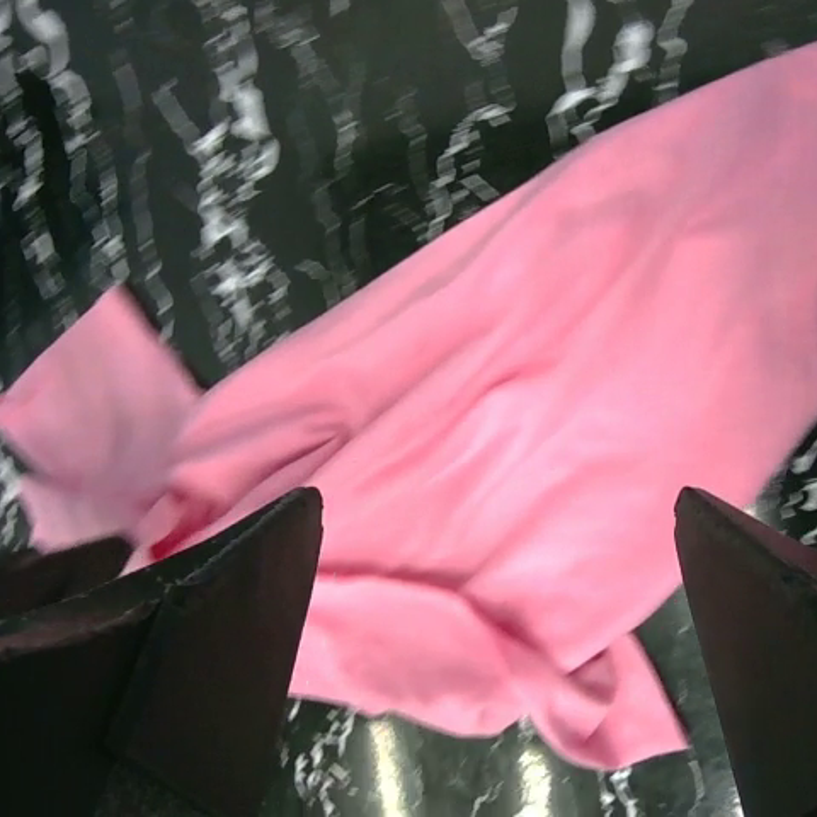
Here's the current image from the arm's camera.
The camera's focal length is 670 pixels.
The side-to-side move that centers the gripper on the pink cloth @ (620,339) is 5.9 centimeters right.
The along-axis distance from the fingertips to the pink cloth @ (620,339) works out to 15.7 centimeters.
